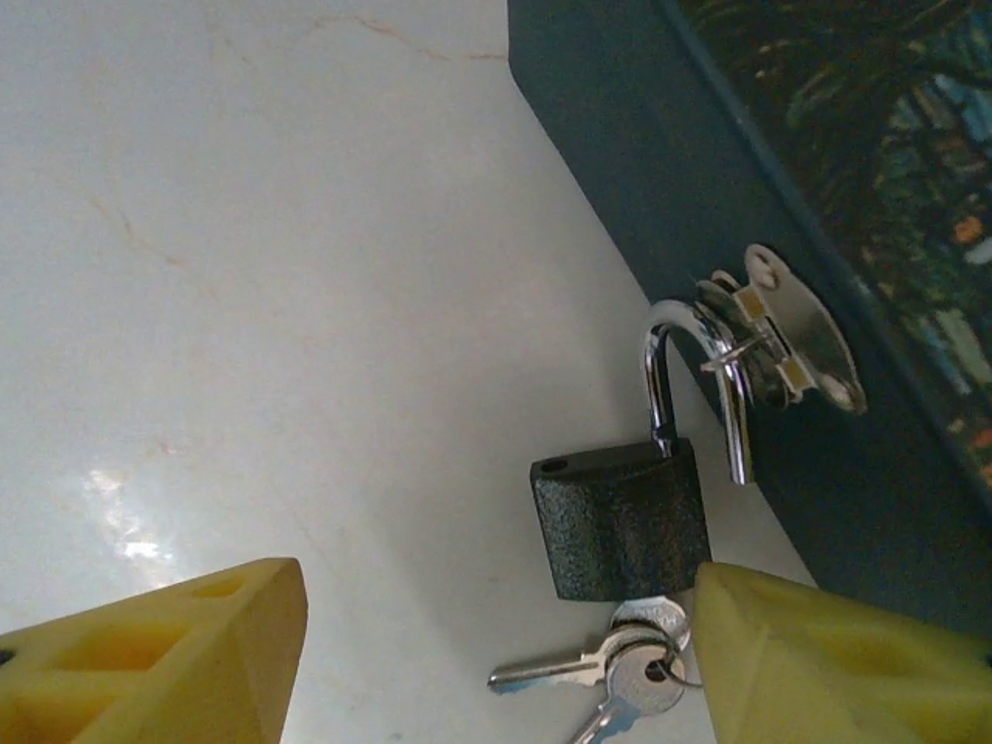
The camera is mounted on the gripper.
Approach-axis distance from fingertips to the small silvery key at pixel (x=546, y=670), please. 1.9 cm
Is the pointing axis of your fingers within 3 cm of the small silvery key at pixel (x=546, y=670)? No
From the tips of the fingers, how far is it to the tiny padlock at pixel (x=620, y=520)? 3.0 cm
